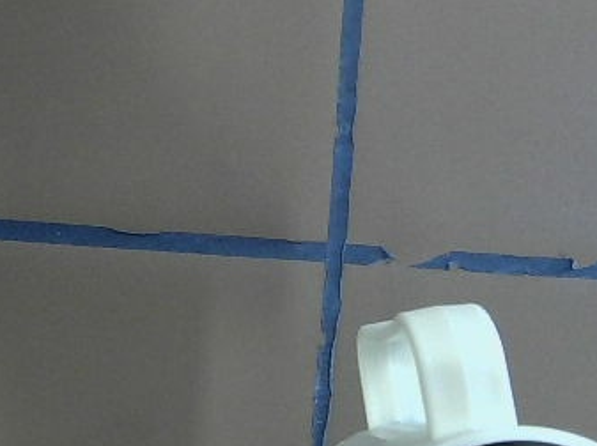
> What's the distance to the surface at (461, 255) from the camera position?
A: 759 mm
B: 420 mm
B: 420 mm
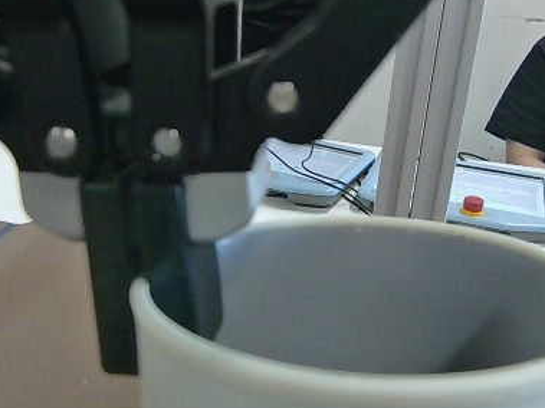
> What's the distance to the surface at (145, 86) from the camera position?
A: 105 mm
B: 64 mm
A: 105 mm
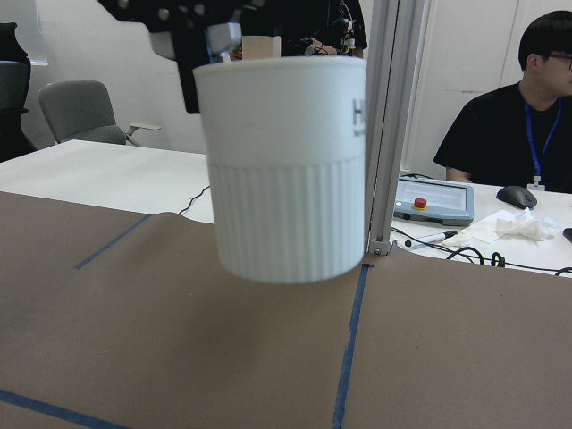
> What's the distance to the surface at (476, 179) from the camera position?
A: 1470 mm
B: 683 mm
A: 1470 mm
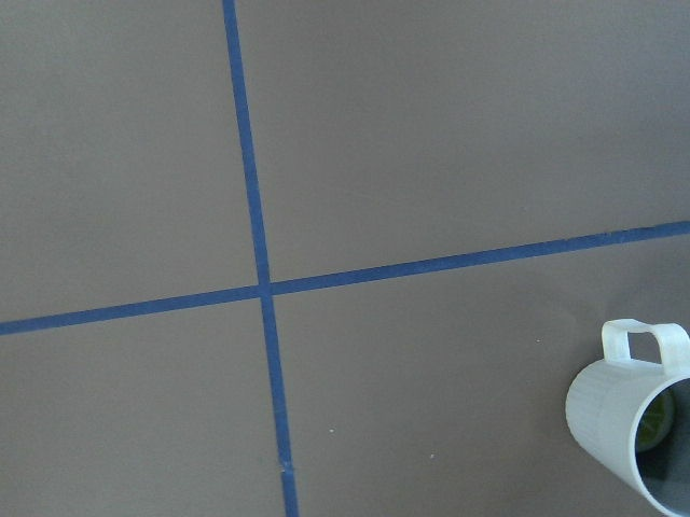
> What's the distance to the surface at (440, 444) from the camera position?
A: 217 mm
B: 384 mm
B: 384 mm
